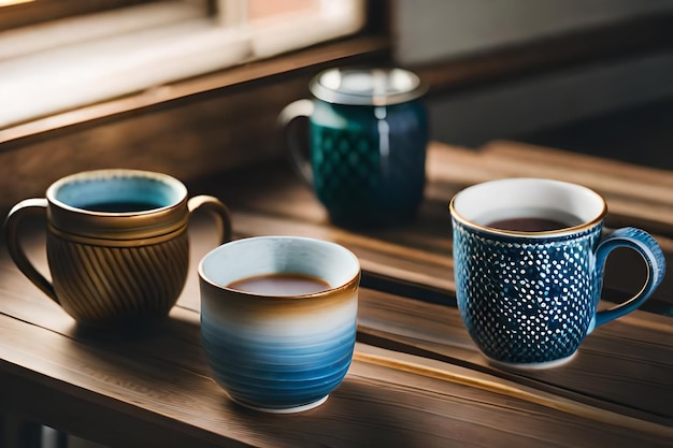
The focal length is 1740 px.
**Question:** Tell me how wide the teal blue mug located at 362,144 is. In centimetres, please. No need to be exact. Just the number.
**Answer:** 9

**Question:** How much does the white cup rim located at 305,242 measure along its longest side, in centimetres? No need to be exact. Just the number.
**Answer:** 9

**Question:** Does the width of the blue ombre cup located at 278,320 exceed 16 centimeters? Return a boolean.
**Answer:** false

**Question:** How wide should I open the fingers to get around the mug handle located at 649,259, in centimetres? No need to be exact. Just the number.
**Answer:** 4

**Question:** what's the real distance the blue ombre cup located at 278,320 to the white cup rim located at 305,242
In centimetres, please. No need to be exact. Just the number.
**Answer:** 8

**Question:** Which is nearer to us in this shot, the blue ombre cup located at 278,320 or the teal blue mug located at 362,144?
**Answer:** blue ombre cup

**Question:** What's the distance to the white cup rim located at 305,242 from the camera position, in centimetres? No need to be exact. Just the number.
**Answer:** 97

